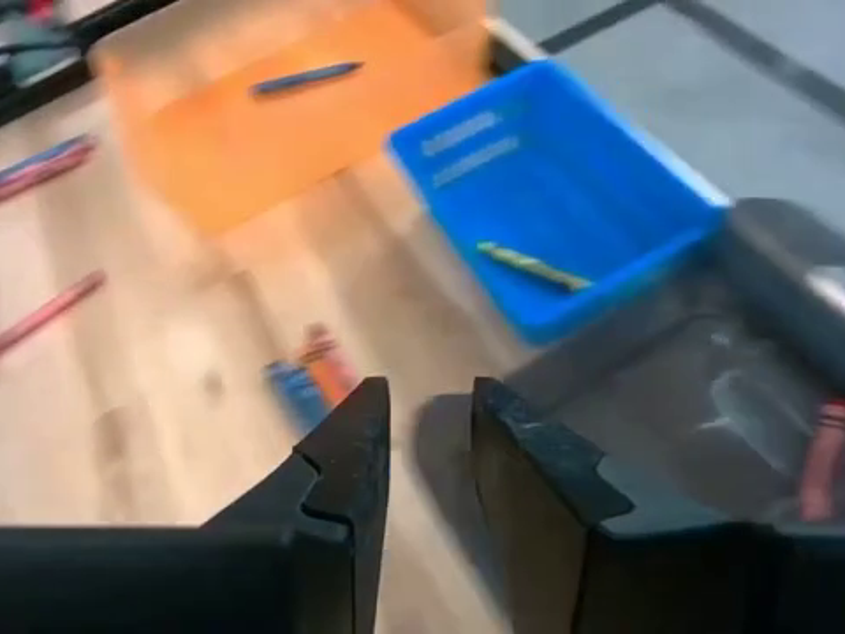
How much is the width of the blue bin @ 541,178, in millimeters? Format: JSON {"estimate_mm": 117}
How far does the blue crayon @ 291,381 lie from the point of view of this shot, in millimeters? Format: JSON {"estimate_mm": 328}
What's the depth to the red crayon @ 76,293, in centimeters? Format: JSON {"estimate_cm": 40.2}
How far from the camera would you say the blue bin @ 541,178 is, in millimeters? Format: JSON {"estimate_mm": 369}
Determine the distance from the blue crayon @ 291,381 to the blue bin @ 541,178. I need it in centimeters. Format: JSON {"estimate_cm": 20.3}
